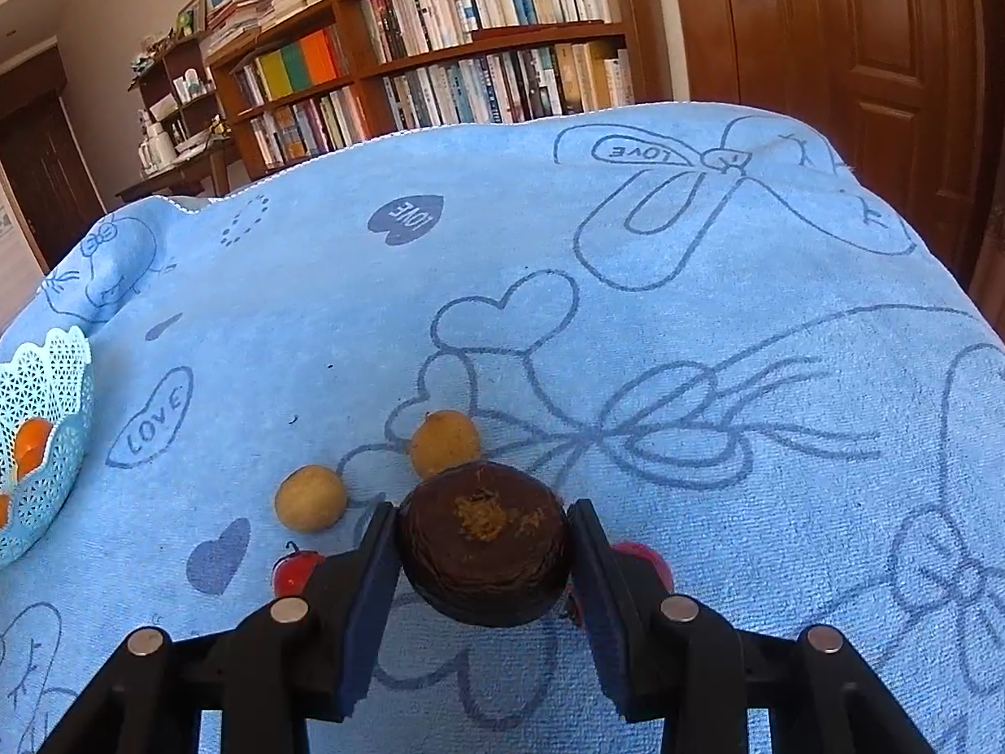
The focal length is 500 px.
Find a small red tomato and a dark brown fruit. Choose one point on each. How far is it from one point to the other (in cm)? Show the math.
Small red tomato: pixel (292, 570), depth ≈ 14.3 cm
Dark brown fruit: pixel (481, 530), depth ≈ 10.7 cm
Offset in the image plane ≈ 6.6 cm
Depth offset = 14.3 - 10.7 = 3.6 cm
Straight-line distance = sqrt(offset in the image plane^2 + depth offset^2) = sqrt(6.6^2 + 3.6^2) = 7.5 cm
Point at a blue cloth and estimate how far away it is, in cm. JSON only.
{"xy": [672, 314], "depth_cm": 22.3}
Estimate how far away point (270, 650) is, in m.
0.065
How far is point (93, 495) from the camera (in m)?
0.219
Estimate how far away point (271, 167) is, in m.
1.780
